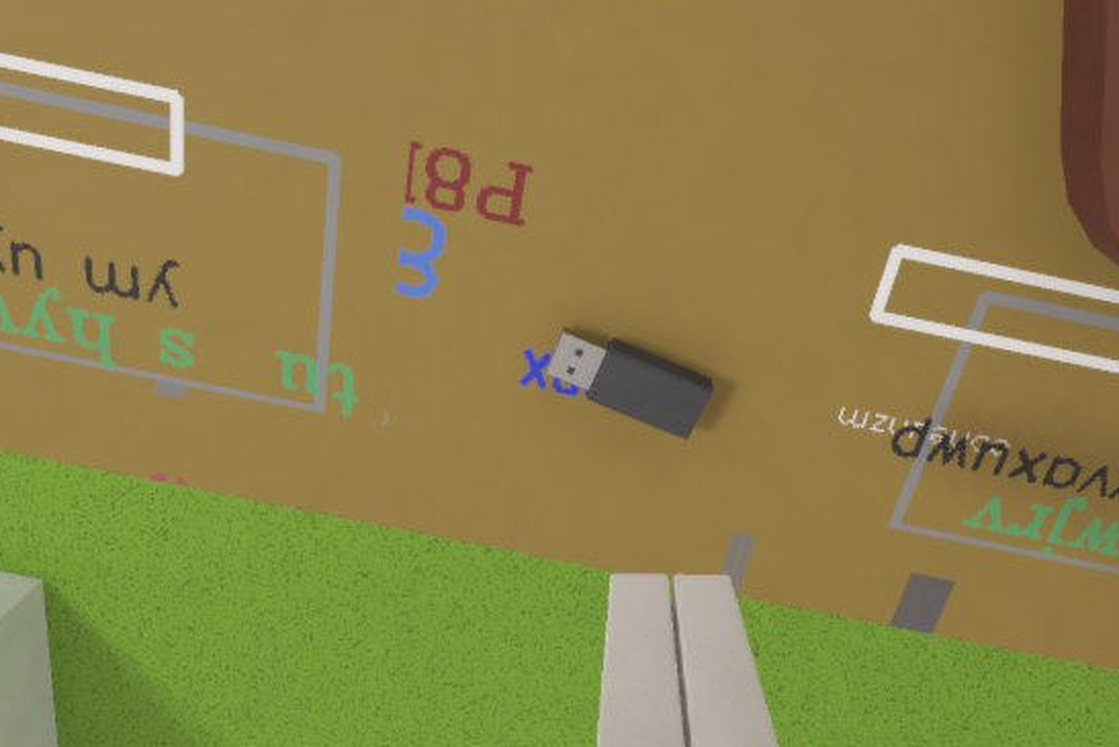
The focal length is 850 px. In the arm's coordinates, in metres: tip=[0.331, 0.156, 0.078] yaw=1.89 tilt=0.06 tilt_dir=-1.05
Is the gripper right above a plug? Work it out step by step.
Plug: pixel (633, 381)
Spot straight below the gripper: (667, 382)
Error right in the image ≈ -0.009 m
Error up in the image ≈ 0.000 m
Image right, in the arm's axes = (cos(yaw), sin(yaw)) = (cos(1.89), sin(1.89)) = (-0.314, 0.949)
Image up, in the arm's axes = (-sin(yaw), cos(yaw)) = (-0.949, -0.314)
Move = error right × image right + error up × image up = -0.009 × (-0.314, 0.949) + 0.000 × (-0.949, -0.314) = (0.003, -0.009) m
Target = tip + move = (0.331, 0.156) + (0.003, -0.009) = (0.334, 0.147) m
Distance to move = √(0.003² + (-0.009)²) = 0.009 m
Lined up (within 0.02 m)? 0.009 < 0.02, so yes
